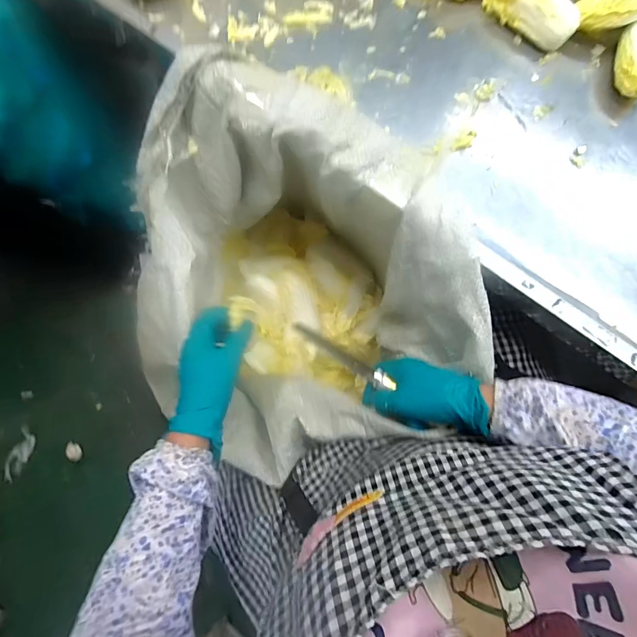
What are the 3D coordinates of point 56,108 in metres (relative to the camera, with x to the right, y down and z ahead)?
(-0.581, -0.468, 0.782)

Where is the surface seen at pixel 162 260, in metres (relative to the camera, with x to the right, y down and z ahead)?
(-0.203, -0.079, 0.485)

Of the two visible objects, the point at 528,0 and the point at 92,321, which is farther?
the point at 92,321

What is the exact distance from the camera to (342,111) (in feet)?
1.351

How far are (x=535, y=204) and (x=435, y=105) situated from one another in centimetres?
16.7

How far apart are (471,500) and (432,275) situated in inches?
8.59

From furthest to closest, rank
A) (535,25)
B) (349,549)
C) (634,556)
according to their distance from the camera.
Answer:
(535,25)
(349,549)
(634,556)

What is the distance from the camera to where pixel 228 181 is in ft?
1.700

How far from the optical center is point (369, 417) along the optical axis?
0.471m

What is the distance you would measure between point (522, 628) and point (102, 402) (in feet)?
4.356

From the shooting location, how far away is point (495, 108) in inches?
17.34

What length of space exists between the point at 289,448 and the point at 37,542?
1.166 metres

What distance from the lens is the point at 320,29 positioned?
1.506 ft

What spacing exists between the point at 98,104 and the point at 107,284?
0.588 m

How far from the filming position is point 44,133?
0.804 m

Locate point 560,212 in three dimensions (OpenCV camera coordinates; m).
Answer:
(0.272, -0.123, 0.422)

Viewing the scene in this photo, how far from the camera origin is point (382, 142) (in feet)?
1.335

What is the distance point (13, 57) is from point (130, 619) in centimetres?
89.6

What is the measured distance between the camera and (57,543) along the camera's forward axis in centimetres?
121.1

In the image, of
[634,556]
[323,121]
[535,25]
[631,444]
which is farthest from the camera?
[535,25]

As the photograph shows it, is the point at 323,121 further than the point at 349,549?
Yes

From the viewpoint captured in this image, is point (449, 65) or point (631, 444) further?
point (449, 65)

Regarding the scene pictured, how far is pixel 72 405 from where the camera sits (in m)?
1.244
